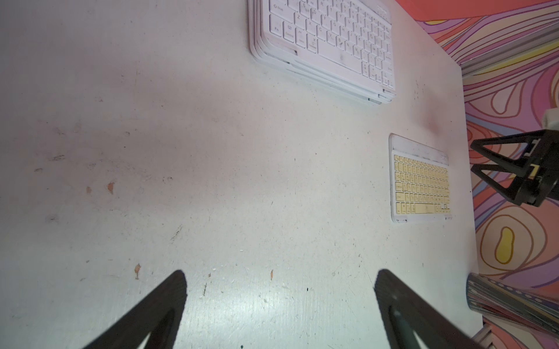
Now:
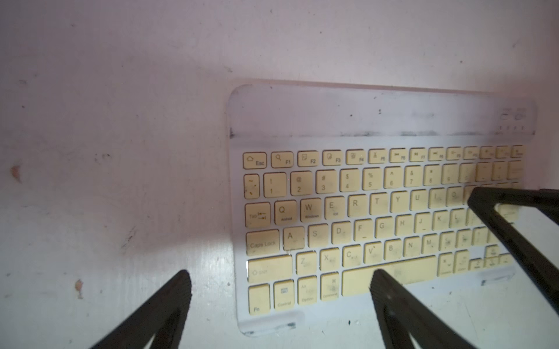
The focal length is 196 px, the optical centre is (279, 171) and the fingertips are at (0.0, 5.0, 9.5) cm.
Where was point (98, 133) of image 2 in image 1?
[167, 164]
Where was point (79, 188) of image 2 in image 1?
[149, 198]
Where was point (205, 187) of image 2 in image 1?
[226, 199]
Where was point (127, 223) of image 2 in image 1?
[177, 222]
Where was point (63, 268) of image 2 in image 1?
[129, 255]
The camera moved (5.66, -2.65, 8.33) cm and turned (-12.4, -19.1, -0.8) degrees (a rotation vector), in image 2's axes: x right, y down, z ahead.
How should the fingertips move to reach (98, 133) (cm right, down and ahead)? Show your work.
Match in image 1: (167, 164)
Lens distortion: small
Corrected for the turn = (167, 164) rotated by (12.4, 19.1, 0.8) degrees = (241, 123)
Parallax in x = 241 - 98 = 143 px
Pixels from centre = 241 - 279 = -38 px
Depth = (focal length * move right - pixels from centre * move ahead) / parallax = (196 * 5.66 - (-38) * 8.33) / 143 = (1109.36 - (-316.54)) / 143 = 1425.9 / 143 = 10.0 cm
Right of the camera ≈ -9.3 cm
Down from the camera ≈ -1.8 cm
From the fingertips = (right, down, depth) - fingertips = (-9.3, -1.8, 10.0) - (0.0, 5.0, 9.5) = (-9.3, -6.8, 0.5) cm
Between the fingers? no
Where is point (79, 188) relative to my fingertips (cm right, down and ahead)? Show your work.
Match in image 1: (149, 198)
Lens distortion: small
Corrected for the turn = (149, 198) rotated by (12.4, 19.1, 0.8) degrees = (229, 153)
Parallax in x = 229 - 79 = 150 px
Pixels from centre = 229 - 279 = -50 px
Depth = (focal length * move right - pixels from centre * move ahead) / parallax = (196 * 5.66 - (-50) * 8.33) / 150 = (1109.36 - (-416.5)) / 150 = 1525.86 / 150 = 10.2 cm
Right of the camera = (x - centre x) * depth / focal length = (79 - 279) * 10.2 / 196 = -10.4 cm
Down from the camera = (y - centre y) * depth / focal length = (188 - 171) * 10.2 / 196 = 0.9 cm
From the fingertips = (right, down, depth) - fingertips = (-10.4, 0.9, 10.2) - (0.0, 5.0, 9.5) = (-10.4, -4.1, 0.7) cm
Between the fingers? no
